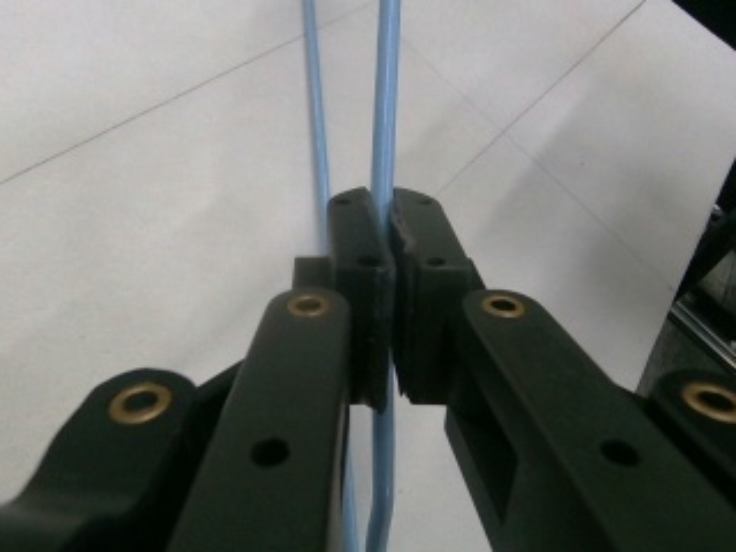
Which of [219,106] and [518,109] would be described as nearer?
[219,106]

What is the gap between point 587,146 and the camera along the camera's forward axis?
25.9 cm

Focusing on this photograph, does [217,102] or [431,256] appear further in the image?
[217,102]

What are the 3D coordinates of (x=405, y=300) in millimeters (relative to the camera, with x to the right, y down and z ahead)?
(7, 4, 92)

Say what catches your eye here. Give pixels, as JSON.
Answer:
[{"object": "blue wire", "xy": [387, 104]}]

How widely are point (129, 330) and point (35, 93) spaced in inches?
3.50

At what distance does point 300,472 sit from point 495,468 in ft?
0.121

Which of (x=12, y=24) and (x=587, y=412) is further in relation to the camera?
(x=12, y=24)

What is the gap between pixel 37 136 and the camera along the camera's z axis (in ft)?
0.500

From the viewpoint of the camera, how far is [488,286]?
0.195m

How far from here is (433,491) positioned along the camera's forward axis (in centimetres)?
15.1

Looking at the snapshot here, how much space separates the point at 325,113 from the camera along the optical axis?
20.2cm

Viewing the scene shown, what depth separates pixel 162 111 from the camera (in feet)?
0.570

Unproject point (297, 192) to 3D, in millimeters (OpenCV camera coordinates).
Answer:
(-26, -31, 181)

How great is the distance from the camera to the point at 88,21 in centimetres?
17.9

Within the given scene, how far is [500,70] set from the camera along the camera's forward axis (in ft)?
0.858

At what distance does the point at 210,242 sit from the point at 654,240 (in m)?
0.205

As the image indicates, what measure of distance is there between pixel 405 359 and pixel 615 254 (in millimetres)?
175
